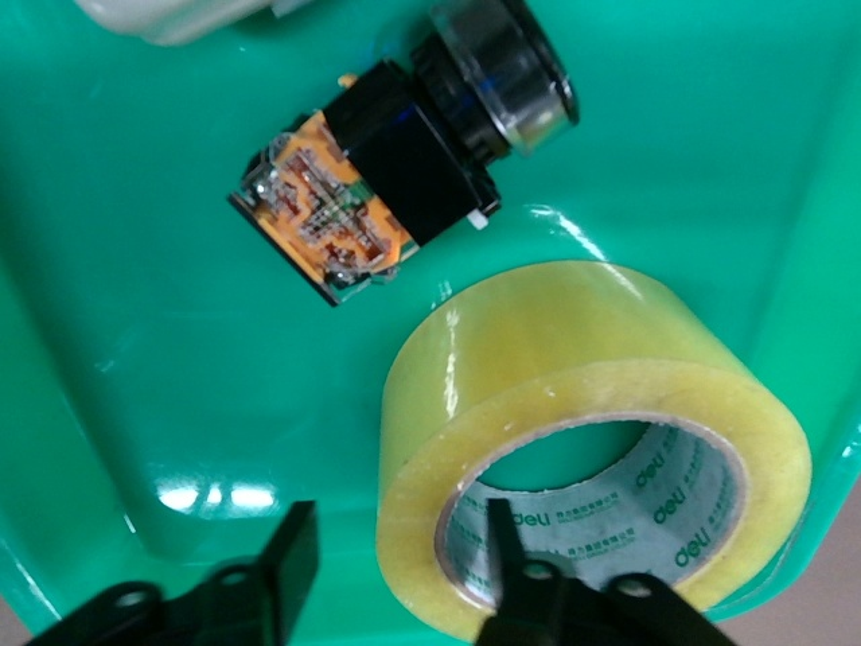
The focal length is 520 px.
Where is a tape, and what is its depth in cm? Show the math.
Pixel: (548, 349)
Edge pixels: (381, 468), (790, 414)
Apparent span = √((790 − 381)² + (468 − 414)²) = 413 px
Real span ≈ 9.6 cm
Depth = focal length × real span ÷ apparent span = 520 × 9.6 ÷ 413 = 12.1 cm
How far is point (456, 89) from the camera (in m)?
0.093
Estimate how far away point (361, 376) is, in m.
0.158
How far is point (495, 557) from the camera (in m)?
0.132
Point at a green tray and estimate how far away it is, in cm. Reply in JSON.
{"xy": [186, 393], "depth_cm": 15.7}
